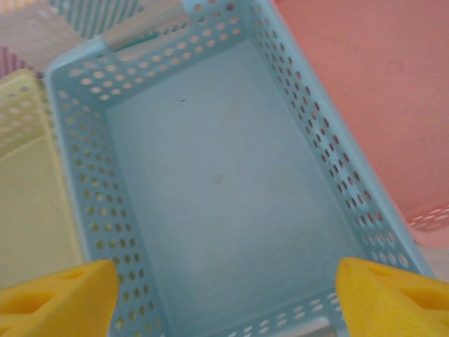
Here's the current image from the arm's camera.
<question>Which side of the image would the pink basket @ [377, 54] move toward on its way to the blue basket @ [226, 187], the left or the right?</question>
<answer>Left</answer>
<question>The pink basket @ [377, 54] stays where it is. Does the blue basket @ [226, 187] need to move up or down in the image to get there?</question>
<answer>Up</answer>
